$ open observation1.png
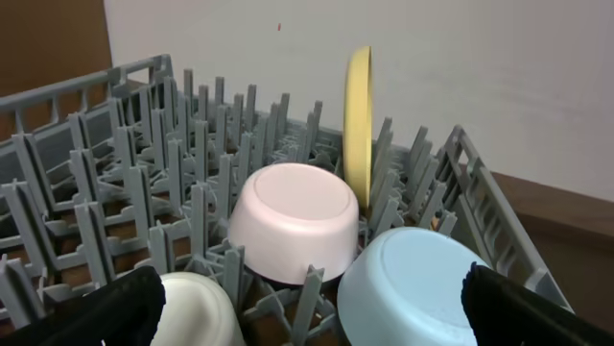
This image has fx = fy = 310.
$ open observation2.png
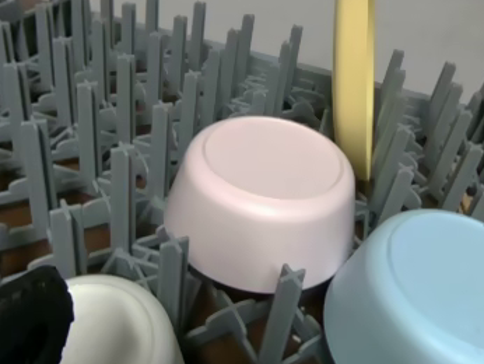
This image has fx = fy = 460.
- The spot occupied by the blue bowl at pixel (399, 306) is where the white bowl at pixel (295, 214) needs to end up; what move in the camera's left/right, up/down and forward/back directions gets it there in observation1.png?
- Right by 6.3 cm, down by 4.6 cm, back by 5.4 cm.
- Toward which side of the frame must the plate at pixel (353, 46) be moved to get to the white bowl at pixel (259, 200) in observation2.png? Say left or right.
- Left.
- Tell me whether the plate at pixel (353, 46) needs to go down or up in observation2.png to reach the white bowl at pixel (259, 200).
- Down.
